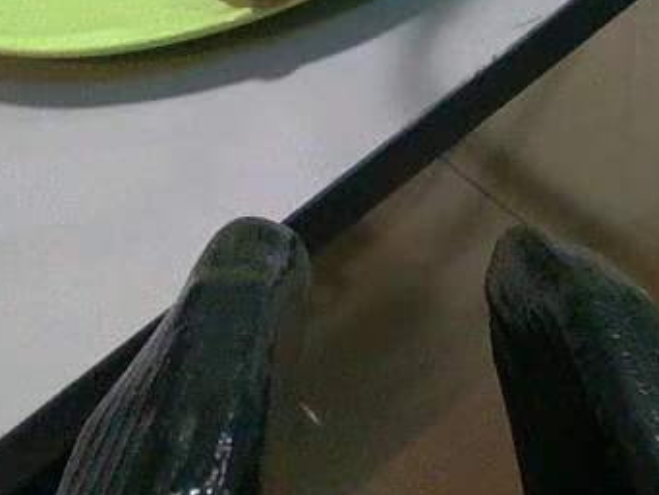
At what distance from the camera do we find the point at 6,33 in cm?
22.4

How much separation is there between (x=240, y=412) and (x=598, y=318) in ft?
0.11

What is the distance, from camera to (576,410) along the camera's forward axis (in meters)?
0.07

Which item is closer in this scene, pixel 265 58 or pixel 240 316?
pixel 240 316

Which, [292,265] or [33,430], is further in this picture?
[33,430]

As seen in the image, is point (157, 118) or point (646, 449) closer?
point (646, 449)

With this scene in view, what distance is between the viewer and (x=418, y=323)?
85.6 cm

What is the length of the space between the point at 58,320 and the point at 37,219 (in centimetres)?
3.1

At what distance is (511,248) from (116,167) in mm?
131

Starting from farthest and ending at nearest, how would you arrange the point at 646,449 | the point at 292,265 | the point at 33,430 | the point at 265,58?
the point at 265,58 → the point at 33,430 → the point at 292,265 → the point at 646,449

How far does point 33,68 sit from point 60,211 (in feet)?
0.21

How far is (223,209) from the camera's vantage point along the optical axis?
179mm

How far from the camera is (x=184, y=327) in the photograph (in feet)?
0.24

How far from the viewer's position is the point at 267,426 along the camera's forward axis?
0.216 feet

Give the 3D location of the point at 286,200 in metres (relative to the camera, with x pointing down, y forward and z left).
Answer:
(-0.011, 0.176, 0.010)

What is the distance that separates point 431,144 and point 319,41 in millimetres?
41

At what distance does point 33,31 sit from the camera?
22.1 centimetres

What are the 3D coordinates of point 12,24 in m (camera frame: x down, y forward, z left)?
(-0.066, 0.228, 0.094)

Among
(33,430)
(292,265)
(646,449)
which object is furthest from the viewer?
(33,430)

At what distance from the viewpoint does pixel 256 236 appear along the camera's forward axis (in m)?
0.09

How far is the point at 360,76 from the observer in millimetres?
191

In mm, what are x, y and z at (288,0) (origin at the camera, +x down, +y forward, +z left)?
(-62, 196, 10)

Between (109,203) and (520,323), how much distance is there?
0.425 ft
